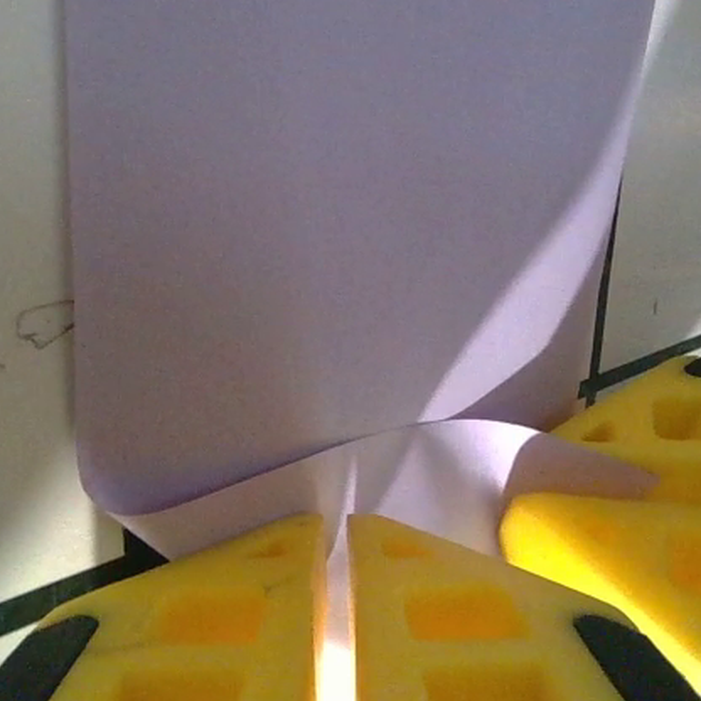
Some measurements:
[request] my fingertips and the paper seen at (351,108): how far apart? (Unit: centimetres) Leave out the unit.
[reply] 5.9
